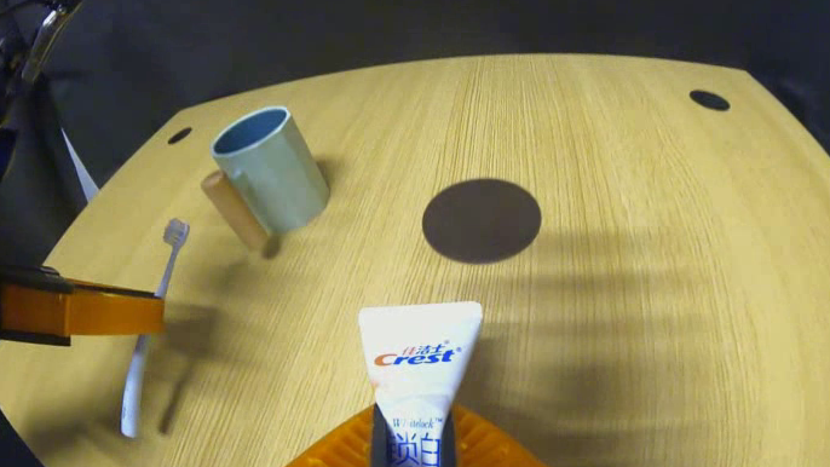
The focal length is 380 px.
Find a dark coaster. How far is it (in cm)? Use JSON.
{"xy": [482, 220], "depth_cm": 31.9}
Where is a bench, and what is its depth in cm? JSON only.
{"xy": [716, 310], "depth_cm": 20.8}
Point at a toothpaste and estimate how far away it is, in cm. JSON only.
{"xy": [415, 381], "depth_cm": 13.2}
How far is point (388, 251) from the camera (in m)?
0.323
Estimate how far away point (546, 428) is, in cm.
19.7
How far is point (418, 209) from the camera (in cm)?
34.9
